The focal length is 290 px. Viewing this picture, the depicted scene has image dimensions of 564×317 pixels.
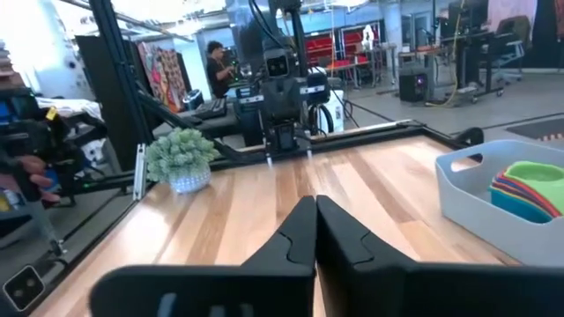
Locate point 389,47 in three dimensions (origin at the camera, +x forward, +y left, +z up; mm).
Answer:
(4740, -1746, 1887)

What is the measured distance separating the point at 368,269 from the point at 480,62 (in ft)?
17.587

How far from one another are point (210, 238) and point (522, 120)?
3933 mm

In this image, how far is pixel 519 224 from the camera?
0.293m

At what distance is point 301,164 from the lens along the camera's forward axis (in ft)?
2.332

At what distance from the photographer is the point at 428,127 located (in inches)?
30.04

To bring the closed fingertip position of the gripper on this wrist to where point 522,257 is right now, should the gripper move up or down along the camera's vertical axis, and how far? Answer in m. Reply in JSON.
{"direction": "down", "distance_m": 0.086}

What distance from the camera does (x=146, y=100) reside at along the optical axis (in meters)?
0.726

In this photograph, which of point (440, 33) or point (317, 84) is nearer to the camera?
point (317, 84)

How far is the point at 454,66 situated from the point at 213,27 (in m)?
3.715

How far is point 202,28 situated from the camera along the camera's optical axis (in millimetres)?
4155

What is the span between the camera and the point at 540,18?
160.18 inches

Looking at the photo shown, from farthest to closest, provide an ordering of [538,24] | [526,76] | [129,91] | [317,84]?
[526,76], [538,24], [129,91], [317,84]

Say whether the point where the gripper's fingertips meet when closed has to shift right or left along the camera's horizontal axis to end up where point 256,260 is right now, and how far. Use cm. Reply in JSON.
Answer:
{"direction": "left", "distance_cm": 1.6}

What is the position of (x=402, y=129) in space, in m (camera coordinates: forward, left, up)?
(0.782, -0.324, 0.085)

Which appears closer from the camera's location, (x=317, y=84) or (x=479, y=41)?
(x=317, y=84)

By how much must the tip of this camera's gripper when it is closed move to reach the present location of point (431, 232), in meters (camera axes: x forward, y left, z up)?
(0.276, -0.189, -0.078)

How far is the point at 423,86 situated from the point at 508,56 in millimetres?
1233

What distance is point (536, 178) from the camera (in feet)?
1.086

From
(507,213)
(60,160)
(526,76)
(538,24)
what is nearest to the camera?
(507,213)

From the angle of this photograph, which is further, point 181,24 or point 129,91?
point 181,24

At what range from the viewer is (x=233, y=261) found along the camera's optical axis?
396 millimetres

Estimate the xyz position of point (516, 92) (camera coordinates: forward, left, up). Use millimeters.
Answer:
(4220, -3474, 1018)

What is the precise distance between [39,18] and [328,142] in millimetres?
5968

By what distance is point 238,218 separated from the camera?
1.660 feet

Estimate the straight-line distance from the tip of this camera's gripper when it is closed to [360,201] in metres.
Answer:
0.407

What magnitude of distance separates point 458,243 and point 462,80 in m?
4.899
